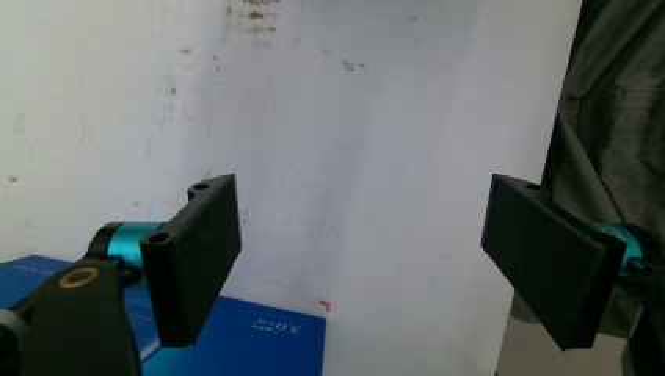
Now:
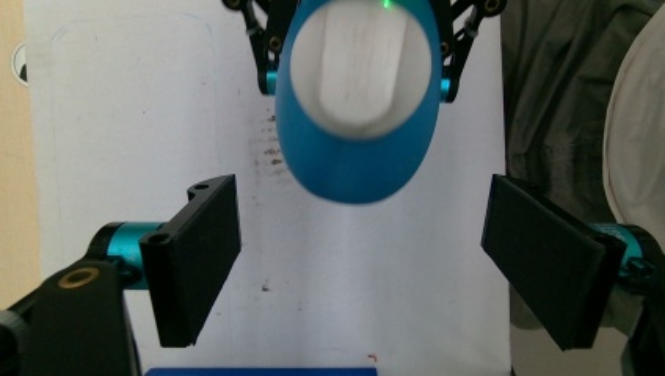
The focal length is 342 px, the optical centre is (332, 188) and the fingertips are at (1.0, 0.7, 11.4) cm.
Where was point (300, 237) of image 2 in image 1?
[265, 125]
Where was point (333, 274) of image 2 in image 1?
[298, 185]
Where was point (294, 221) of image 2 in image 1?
[262, 102]
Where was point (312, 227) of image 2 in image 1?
[285, 116]
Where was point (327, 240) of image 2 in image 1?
[300, 137]
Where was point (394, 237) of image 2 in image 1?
[390, 153]
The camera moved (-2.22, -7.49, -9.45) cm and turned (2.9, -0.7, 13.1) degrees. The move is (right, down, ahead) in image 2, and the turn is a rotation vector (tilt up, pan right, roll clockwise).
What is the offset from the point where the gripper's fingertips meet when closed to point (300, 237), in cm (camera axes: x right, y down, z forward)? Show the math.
Same point in image 1: (265, 125)
Lens distortion: small
Corrected for the turn = (265, 125) rotated by (-2.9, 0.7, -13.1) degrees = (259, 159)
Disparity in y = 159 - 237 = -78 px
Pixels from centre = 159 - 188 = -29 px
Depth = (focal length * move down - pixels from centre * move ahead) / disparity = (342 * (-7.49) - (-29) * (-9.45)) / (-78) = (-2561.58 - 274.05) / (-78) = -2835.63 / (-78) = 36.4 cm
Right of the camera = (x - centre x) * depth / focal length = (300 - 332) * 36.4 / 342 = -3.4 cm
Down from the camera = (y - centre y) * depth / focal length = (237 - 188) * 36.4 / 342 = 5.2 cm
Offset = (right, down, depth) - fingertips = (-3.4, 5.2, 36.4) - (1.0, 0.7, 11.4) = (-4.4, 4.5, 25.0) cm
Between the fingers? no
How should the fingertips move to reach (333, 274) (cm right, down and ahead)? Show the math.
Same point in image 1: (298, 185)
Lens distortion: small
Corrected for the turn = (298, 185) rotated by (-2.9, 0.7, -13.1) degrees = (304, 209)
Disparity in y = 209 - 274 = -65 px
Pixels from centre = 209 - 188 = 21 px
Depth = (focal length * move down - pixels from centre * move ahead) / disparity = (342 * (-7.49) - 21 * (-9.45)) / (-65) = (-2561.58 - (-198.45)) / (-65) = -2363.13 / (-65) = 36.4 cm
Right of the camera: about 0.0 cm
Down from the camera: about 9.3 cm
Offset = (right, down, depth) - fingertips = (0.0, 9.3, 36.4) - (1.0, 0.7, 11.4) = (-1.0, 8.6, 25.0) cm
Between the fingers? no
